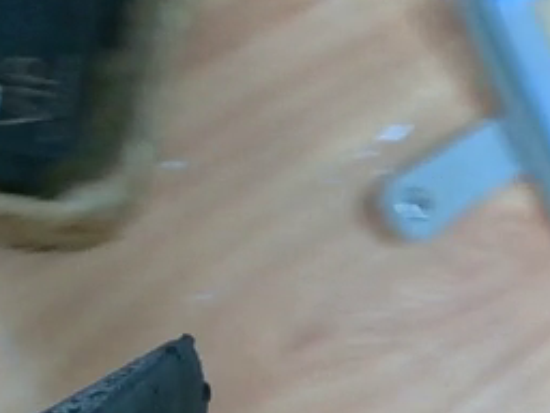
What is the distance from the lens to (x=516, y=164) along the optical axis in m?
0.303

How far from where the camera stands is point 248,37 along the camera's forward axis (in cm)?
29.8

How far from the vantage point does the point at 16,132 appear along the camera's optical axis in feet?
0.897

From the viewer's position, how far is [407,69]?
0.305 m

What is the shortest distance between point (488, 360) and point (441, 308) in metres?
0.023

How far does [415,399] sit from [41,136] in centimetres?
13.3

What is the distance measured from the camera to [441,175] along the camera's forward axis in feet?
0.981

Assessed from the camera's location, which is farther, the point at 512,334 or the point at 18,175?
the point at 512,334

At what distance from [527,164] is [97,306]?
0.142 meters

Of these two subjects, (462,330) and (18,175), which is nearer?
(18,175)

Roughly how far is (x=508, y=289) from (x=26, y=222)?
15.1cm

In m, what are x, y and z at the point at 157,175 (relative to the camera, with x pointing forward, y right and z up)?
(0.281, -0.032, 0.009)

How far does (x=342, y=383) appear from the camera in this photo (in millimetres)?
289

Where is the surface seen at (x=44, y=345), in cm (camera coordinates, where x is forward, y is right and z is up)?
(27.8, -6.2, -3.9)

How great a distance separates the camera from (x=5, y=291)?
0.279m

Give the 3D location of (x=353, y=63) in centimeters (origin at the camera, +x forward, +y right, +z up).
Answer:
(30.3, 2.6, 4.6)

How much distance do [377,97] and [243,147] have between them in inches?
1.80

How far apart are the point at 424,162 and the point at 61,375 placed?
0.411 ft

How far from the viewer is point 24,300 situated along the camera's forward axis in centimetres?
27.9

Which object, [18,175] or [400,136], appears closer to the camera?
[18,175]

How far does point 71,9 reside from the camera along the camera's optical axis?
27.9 cm
